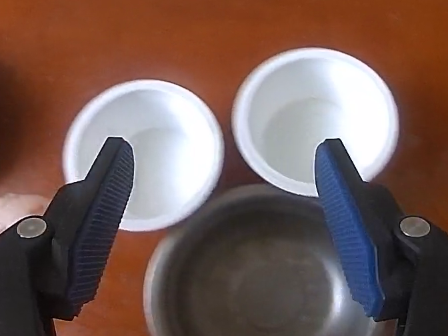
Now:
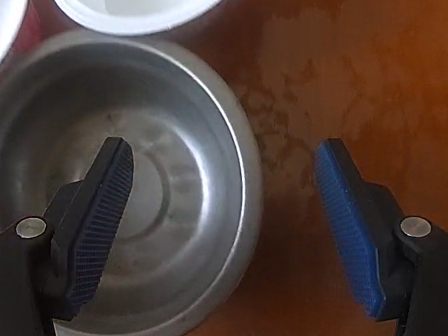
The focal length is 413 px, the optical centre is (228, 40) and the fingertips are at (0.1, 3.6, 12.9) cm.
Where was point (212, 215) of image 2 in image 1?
[339, 313]
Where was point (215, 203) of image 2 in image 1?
[344, 306]
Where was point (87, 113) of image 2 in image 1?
[248, 239]
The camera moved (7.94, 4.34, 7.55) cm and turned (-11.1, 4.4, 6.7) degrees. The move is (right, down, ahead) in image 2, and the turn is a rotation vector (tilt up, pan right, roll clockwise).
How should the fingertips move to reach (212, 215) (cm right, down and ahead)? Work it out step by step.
Same point in image 1: (339, 313)
Lens distortion: too large to triangulate
Depth ≈ 18.0 cm
Right of the camera ≈ -0.7 cm
Down from the camera ≈ 8.2 cm
From the fingertips = (right, down, depth) - fingertips = (-0.7, 8.2, 18.0) - (0.1, 3.6, 12.9) = (-0.8, 4.6, 5.1) cm
Between the fingers? no
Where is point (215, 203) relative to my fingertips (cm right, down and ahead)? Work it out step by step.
Same point in image 1: (344, 306)
Lens distortion: too large to triangulate
Depth ≈ 18.1 cm
Right of the camera ≈ -0.6 cm
Down from the camera ≈ 7.6 cm
From the fingertips = (right, down, depth) - fingertips = (-0.6, 7.6, 18.1) - (0.1, 3.6, 12.9) = (-0.7, 4.0, 5.2) cm
Between the fingers? no
